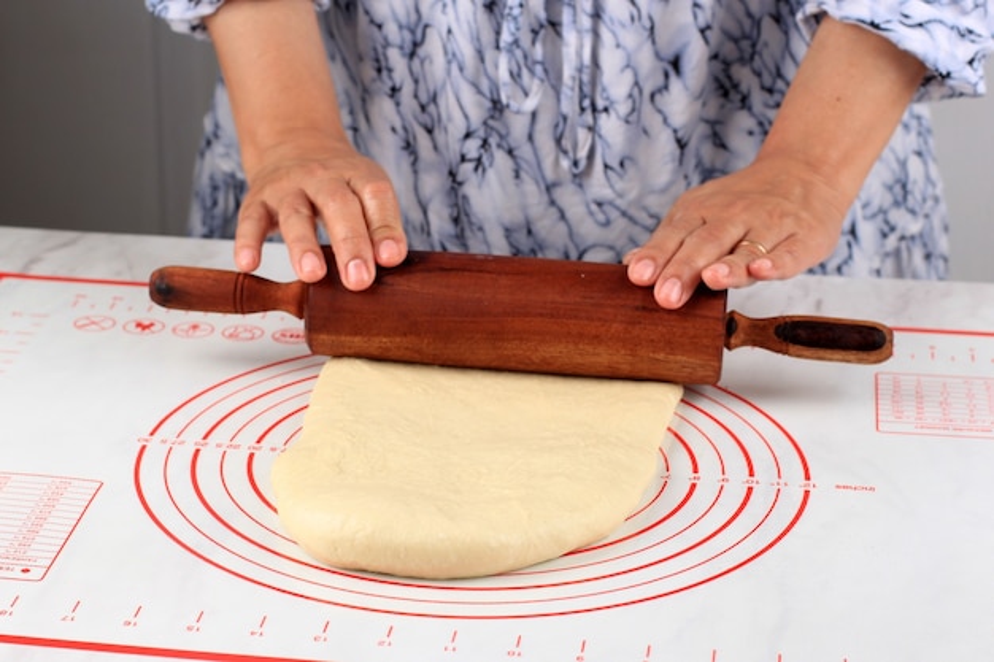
width of the wooden rolling pin: 2.1 inches
physical length of the dough seen at (466, 467): 7.0 inches
the wooden rolling pin real-world length: 14.6 inches
measured distance the wooden rolling pin seen at (518, 321) to the dough seen at (466, 467): 4.3 inches
the wooden rolling pin camera range: 41.5 inches
